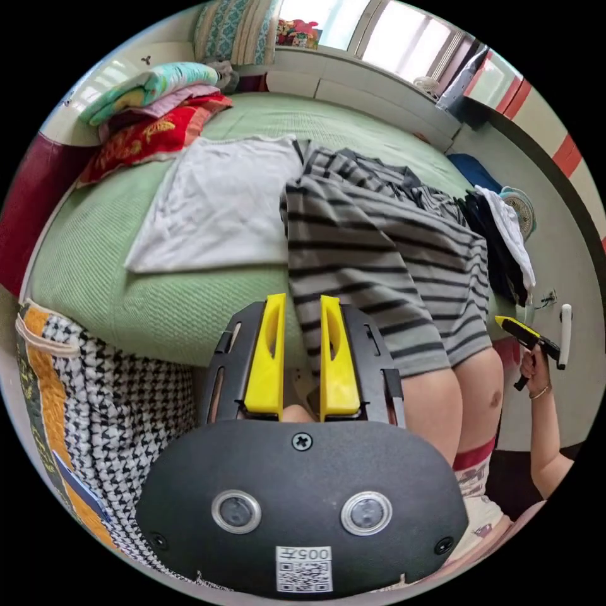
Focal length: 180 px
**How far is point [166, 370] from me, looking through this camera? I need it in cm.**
36.5 cm

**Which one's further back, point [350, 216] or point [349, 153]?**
point [349, 153]

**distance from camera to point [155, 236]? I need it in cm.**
21.1 cm

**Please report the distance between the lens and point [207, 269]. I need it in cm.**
23.7 cm

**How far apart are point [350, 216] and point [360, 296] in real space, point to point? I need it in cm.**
12.5 cm

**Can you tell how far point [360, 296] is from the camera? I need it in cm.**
26.1 cm

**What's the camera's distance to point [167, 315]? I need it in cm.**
20.9 cm

